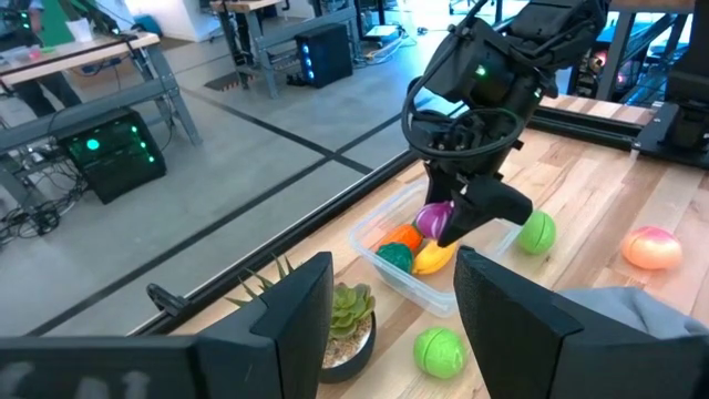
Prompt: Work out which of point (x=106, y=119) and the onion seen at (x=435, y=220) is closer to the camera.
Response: The onion seen at (x=435, y=220).

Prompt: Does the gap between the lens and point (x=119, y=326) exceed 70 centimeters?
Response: Yes.

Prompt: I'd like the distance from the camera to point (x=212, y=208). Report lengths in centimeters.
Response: 215.8 centimeters.

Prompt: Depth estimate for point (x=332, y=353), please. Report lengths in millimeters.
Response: 342 millimeters.

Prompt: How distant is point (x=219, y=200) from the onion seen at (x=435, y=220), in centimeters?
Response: 203.6 centimeters.

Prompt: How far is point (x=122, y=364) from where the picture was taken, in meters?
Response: 0.036 meters.

